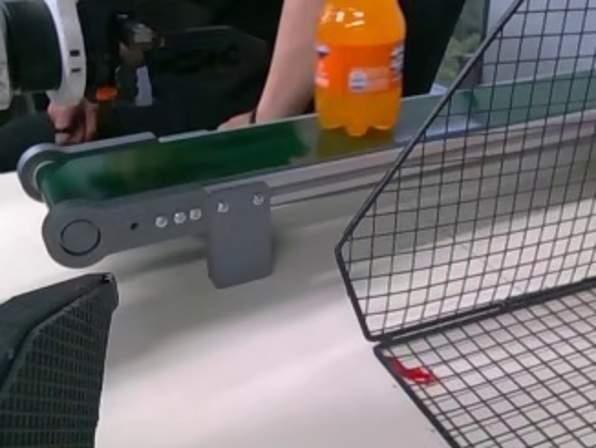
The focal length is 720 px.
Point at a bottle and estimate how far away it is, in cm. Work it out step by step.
Pixel: (362, 26)
Edge pixels: (325, 10), (401, 13)
Apparent span = sqrt((401 - 325)^2 + (13 - 10)^2) = 76 px
Actual span ≈ 5.3 cm
Depth = focal length * actual span / apparent span = 720 * 5.3 / 76 = 50.2 cm
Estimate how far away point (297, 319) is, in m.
0.45
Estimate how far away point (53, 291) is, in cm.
8.6
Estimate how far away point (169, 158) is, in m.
0.47
